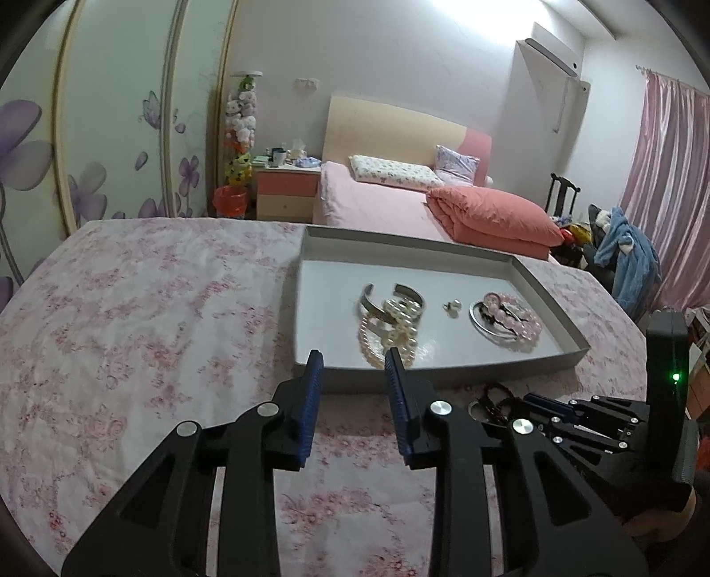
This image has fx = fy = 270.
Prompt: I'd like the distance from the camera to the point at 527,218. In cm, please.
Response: 118.0cm

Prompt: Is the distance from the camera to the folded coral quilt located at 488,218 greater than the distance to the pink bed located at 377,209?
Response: no

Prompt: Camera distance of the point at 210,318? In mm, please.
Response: 223mm

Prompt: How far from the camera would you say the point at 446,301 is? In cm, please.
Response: 30.7cm

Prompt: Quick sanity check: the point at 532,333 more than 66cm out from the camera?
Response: no

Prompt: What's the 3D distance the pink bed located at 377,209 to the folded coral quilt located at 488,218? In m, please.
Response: 0.571m

